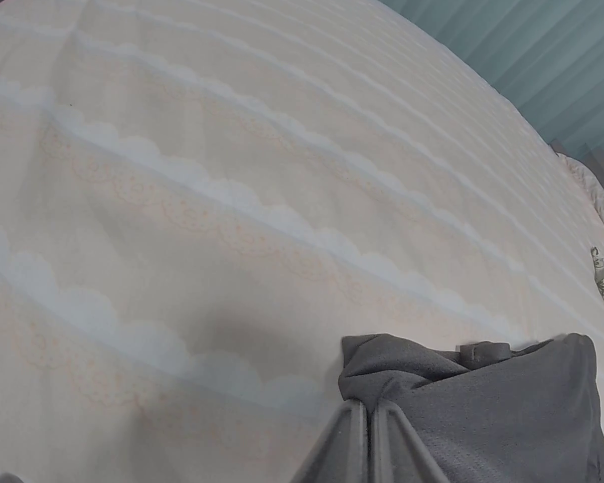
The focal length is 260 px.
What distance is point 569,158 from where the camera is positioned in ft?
2.716

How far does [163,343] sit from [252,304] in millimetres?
37

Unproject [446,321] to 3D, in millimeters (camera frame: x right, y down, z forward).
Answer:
(85, 47, 134)

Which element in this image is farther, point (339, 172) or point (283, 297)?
point (339, 172)

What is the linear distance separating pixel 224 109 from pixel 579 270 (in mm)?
556

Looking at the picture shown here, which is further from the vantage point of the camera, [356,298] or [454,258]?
[454,258]

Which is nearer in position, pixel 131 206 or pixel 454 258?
pixel 131 206

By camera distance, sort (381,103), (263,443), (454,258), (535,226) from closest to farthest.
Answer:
(263,443), (454,258), (381,103), (535,226)

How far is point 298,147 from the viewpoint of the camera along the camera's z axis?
16.4 centimetres

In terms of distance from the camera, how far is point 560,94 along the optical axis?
2.805 ft

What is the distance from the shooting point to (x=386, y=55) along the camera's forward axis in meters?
0.348

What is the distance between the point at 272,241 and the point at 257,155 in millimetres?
55

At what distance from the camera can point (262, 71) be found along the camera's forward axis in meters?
0.196

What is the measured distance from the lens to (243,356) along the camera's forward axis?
3.76 inches

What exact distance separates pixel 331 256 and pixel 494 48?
1.492 metres

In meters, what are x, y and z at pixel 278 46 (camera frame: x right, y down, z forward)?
(-0.032, -0.190, 0.230)

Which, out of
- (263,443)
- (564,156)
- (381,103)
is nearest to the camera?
(263,443)

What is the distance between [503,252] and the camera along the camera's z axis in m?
0.197

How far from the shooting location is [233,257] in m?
0.115

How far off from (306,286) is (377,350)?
4.3cm

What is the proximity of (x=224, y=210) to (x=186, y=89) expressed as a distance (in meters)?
0.099

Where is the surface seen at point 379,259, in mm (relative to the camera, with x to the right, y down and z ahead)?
(43, 10, 141)

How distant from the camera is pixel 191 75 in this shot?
0.547 feet
